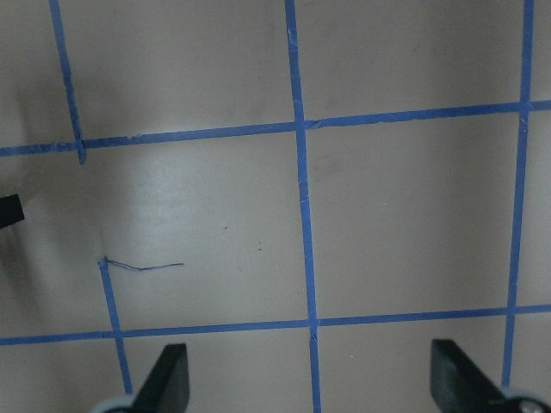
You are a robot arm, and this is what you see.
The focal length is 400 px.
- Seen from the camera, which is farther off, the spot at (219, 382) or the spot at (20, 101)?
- The spot at (219, 382)
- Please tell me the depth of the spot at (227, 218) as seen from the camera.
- 465 mm
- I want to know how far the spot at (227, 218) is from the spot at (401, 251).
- 207 mm
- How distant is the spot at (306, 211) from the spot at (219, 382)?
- 256 mm
